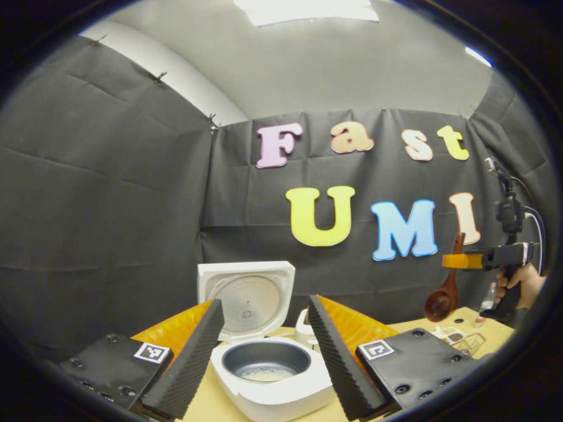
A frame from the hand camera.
Prompt: Is it the spot at pixel (245, 218) or the spot at pixel (258, 97) that's farther from the camera?
Response: spot at pixel (258, 97)

Prompt: Find out if the spot at pixel (271, 82) is farther than 5 m from the camera
Response: No.

Prompt: whats closer to the camera the spot at pixel (231, 154) or the spot at pixel (181, 263)
Response: spot at pixel (181, 263)

Prompt: The spot at pixel (214, 88) is less than 5 m from camera, true?
Response: Yes.

